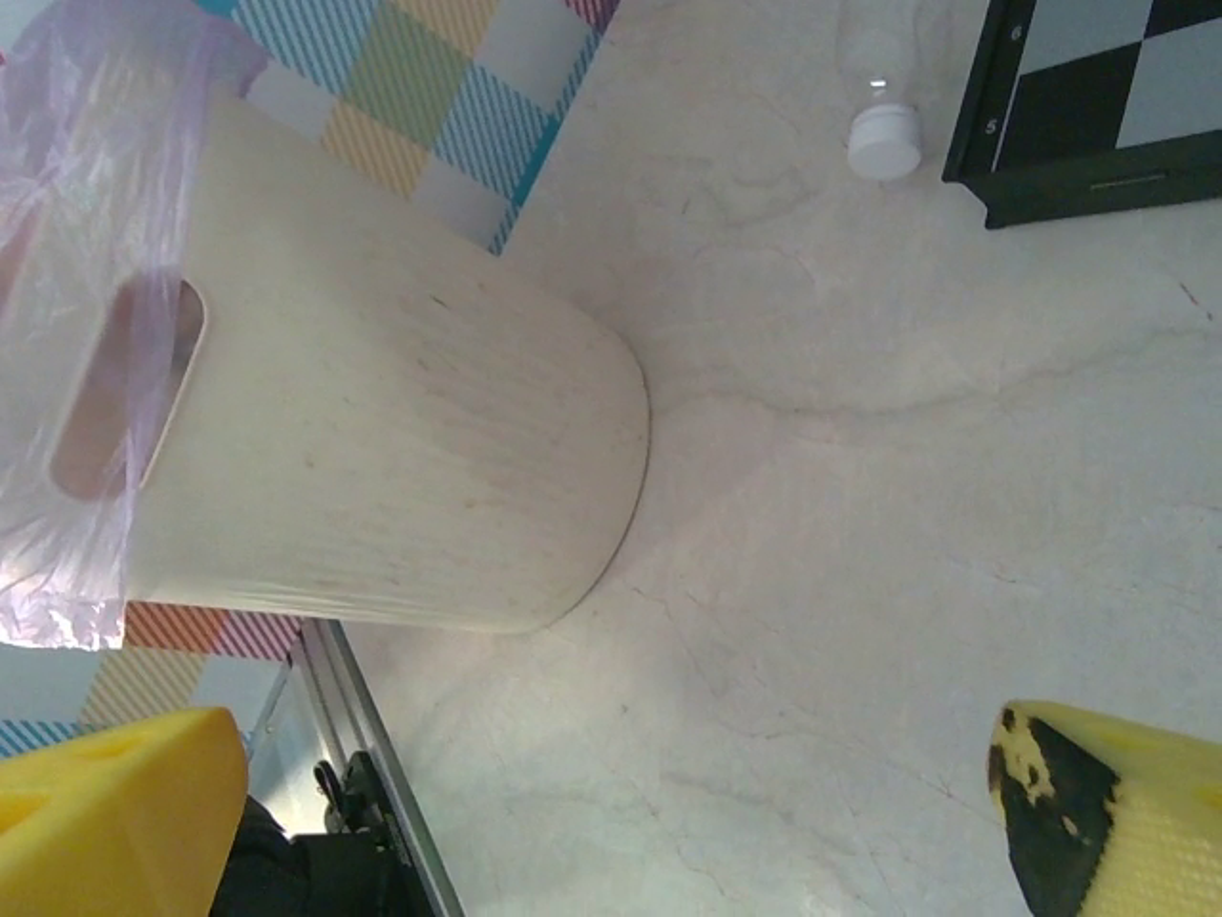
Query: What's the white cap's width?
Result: approx. 0.030m
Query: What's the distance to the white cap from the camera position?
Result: approx. 0.326m
